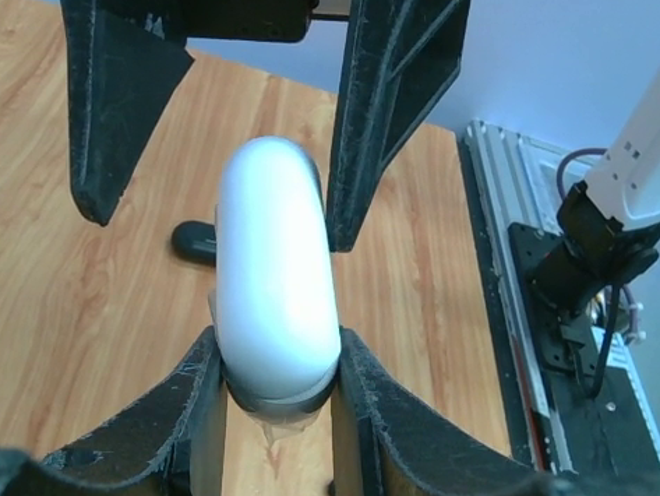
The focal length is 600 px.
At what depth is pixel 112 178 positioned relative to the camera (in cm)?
14.5

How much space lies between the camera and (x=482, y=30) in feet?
2.577

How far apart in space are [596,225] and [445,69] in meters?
0.439

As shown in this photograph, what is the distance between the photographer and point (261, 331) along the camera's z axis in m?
0.112

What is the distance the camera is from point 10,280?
0.449 meters

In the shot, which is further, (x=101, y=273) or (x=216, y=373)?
(x=101, y=273)

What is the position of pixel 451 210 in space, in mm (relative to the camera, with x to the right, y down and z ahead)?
(139, -43, 714)

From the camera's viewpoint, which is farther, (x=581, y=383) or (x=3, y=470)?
(x=581, y=383)

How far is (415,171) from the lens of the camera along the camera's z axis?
74.3cm

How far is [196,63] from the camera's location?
73.2 centimetres

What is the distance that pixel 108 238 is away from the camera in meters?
0.509

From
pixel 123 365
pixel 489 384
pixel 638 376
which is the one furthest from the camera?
pixel 638 376

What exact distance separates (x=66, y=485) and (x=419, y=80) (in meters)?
0.153

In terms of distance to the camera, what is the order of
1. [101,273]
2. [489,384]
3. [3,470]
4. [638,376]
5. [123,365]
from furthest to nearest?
1. [638,376]
2. [489,384]
3. [101,273]
4. [123,365]
5. [3,470]

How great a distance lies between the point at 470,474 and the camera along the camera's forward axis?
6.8 centimetres

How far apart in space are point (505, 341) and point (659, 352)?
0.195 m

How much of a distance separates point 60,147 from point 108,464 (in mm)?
559

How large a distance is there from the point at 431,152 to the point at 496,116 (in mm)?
155

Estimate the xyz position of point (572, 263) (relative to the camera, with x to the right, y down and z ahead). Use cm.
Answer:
(23.8, 1.6, 61.0)

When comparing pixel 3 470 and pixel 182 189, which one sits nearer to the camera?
pixel 3 470

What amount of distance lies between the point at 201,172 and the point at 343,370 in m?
0.520

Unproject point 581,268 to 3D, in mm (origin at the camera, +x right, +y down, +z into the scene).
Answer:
(244, 21, 604)

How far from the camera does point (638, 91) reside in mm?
848
